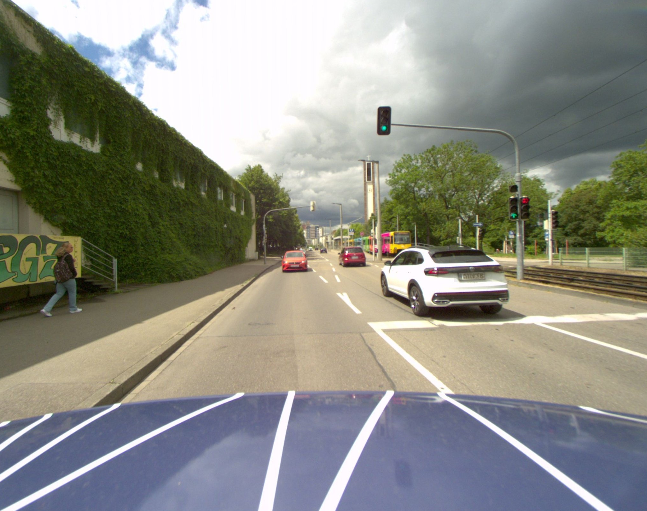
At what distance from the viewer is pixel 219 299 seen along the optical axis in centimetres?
946

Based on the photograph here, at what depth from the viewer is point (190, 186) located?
58.7ft

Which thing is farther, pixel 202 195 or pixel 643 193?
pixel 643 193

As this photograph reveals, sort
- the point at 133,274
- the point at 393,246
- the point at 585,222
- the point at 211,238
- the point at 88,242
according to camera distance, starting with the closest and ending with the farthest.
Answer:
1. the point at 88,242
2. the point at 133,274
3. the point at 211,238
4. the point at 393,246
5. the point at 585,222

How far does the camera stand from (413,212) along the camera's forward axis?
5432 centimetres

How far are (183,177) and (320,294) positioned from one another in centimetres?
1218

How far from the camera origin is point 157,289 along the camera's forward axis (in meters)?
11.0

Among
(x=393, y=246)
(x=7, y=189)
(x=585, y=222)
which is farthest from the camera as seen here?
(x=585, y=222)

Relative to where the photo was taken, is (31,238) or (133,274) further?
(133,274)

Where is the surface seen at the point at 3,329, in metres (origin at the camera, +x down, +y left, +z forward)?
(1.53, 6.61, 5.34)

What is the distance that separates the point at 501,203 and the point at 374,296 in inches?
1933

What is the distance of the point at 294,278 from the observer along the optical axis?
54.1ft

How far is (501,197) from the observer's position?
150ft

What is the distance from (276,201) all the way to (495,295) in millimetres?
35611

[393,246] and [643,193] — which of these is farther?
[643,193]

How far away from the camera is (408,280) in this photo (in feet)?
23.0

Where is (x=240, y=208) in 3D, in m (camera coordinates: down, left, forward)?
(-4.96, 8.96, 29.85)

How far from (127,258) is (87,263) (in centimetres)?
162

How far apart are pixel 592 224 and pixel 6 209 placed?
94.9 m

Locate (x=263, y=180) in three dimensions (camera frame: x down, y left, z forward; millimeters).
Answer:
(-9482, 7882, 35994)

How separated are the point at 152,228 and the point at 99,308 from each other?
6473 millimetres

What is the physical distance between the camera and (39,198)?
7.61 metres

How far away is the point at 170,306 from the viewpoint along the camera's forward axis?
7.96 meters
